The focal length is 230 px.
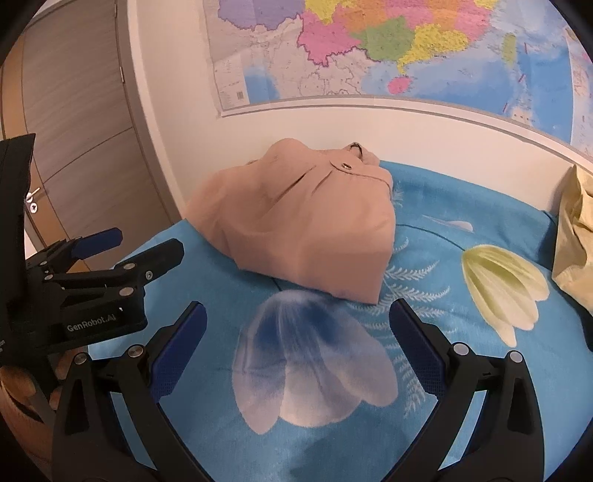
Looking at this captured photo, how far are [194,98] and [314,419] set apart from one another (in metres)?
0.834

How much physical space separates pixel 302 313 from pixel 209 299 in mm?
109

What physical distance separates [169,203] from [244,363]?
1.324 meters

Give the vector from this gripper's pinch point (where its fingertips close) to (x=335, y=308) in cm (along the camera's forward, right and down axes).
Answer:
(7.0, 3.3, 2.6)

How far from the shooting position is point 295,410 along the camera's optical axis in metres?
0.129

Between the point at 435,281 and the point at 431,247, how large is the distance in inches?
2.16

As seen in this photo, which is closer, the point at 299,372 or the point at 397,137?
the point at 299,372

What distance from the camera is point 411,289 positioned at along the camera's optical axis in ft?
0.652

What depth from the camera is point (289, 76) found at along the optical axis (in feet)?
1.151

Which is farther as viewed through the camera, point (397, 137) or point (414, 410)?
point (397, 137)

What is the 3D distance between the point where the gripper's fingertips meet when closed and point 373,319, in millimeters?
89

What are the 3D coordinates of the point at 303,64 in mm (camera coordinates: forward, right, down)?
(317, 12, -309)

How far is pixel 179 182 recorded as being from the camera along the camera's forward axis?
1.133 meters

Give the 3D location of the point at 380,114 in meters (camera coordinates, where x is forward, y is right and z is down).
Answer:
(0.290, 0.125, -0.188)

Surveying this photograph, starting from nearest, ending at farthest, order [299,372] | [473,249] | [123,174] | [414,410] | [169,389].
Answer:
[169,389] < [414,410] < [299,372] < [473,249] < [123,174]

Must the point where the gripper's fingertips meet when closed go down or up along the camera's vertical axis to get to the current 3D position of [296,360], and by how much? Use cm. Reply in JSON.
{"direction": "down", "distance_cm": 6.0}

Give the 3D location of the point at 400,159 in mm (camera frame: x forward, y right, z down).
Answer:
(308, 157, -122)

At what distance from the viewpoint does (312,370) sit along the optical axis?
0.155m

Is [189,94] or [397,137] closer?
[397,137]

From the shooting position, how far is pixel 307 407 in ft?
0.427

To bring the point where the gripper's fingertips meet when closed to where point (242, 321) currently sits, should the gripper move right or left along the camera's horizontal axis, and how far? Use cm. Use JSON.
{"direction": "left", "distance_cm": 5.3}

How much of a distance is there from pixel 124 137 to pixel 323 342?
129.8 centimetres

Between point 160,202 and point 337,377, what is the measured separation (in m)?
1.366

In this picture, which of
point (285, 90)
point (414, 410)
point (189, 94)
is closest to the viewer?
point (414, 410)

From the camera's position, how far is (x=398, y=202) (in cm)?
28.9

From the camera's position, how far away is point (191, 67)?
1.692ft

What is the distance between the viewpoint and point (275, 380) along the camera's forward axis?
0.499 feet
